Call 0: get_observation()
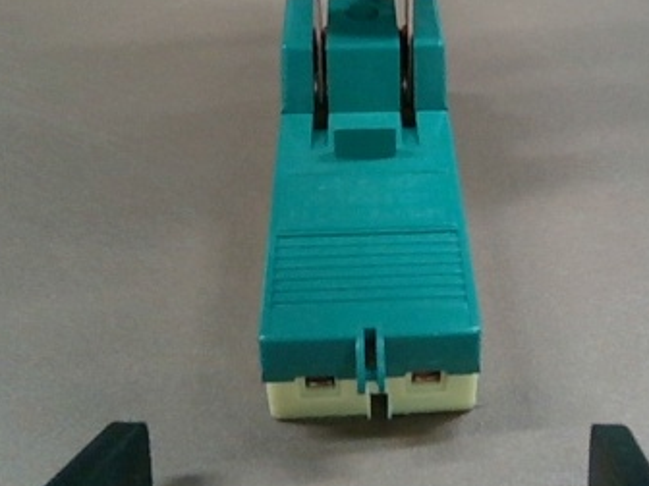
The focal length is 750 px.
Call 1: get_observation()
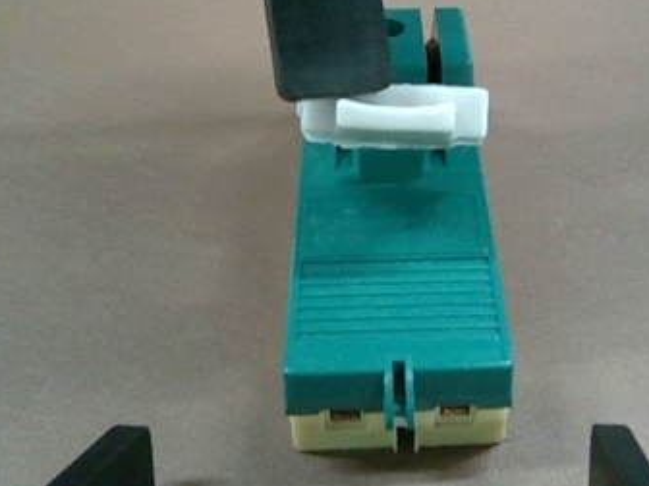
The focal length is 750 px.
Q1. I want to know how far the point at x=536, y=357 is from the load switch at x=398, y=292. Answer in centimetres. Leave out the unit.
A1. 4

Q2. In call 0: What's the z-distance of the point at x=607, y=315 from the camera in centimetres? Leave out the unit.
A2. 18

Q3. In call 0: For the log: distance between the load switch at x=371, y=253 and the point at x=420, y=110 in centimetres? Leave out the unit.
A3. 5

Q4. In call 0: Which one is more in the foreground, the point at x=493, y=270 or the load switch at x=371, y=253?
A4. load switch at x=371, y=253

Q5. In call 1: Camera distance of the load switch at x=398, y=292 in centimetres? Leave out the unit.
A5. 15

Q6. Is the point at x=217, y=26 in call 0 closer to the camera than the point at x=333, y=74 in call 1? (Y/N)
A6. N

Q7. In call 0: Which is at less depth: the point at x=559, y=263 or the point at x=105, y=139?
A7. point at x=559, y=263

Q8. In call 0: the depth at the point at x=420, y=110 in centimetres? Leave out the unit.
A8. 18

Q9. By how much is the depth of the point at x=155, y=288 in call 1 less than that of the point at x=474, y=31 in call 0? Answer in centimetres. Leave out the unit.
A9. 7

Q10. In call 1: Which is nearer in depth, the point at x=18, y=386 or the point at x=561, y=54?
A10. point at x=18, y=386

